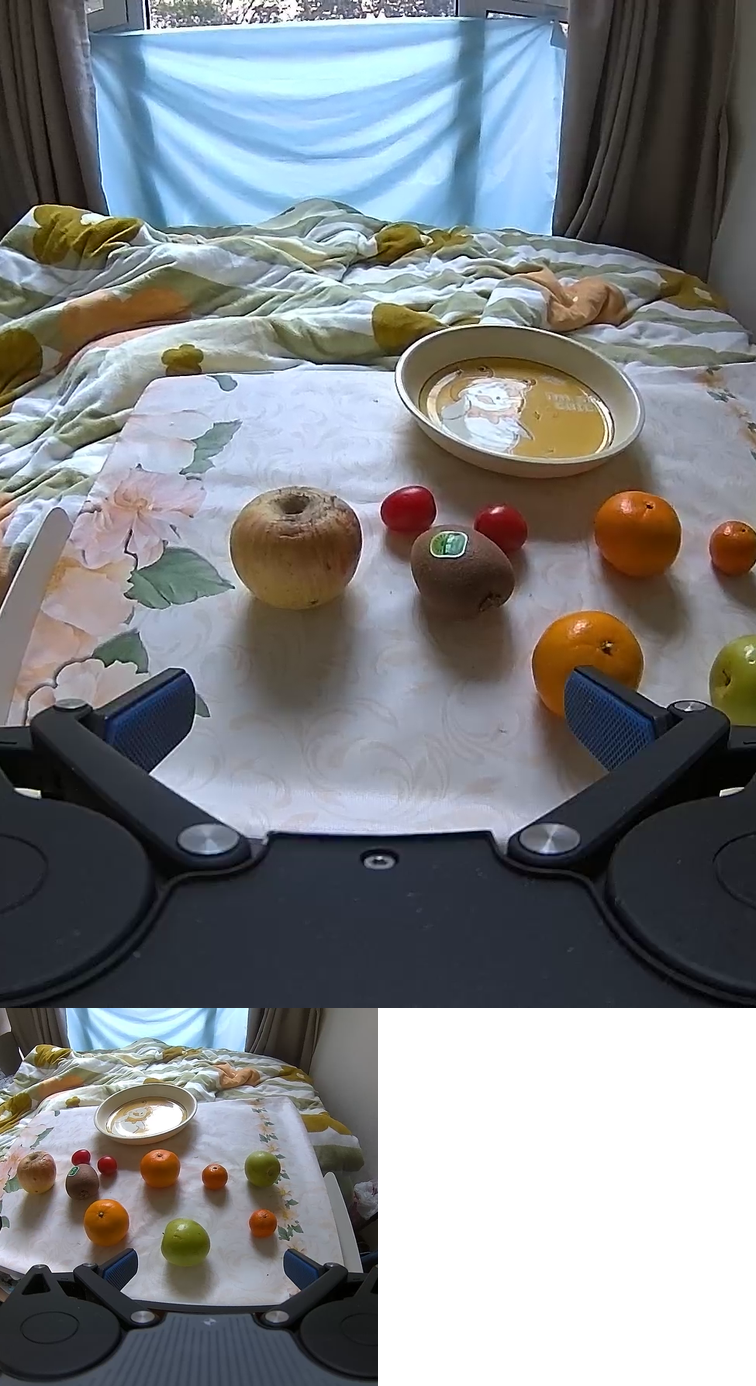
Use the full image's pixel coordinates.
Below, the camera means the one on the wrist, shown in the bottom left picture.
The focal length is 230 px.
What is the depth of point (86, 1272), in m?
0.08
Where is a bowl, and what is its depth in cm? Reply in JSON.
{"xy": [146, 1114], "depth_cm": 42.3}
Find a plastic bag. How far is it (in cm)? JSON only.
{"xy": [370, 1198], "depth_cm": 67.5}
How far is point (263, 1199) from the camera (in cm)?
32.4
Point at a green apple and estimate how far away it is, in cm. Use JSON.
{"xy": [185, 1242], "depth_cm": 22.9}
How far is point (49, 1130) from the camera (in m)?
0.40
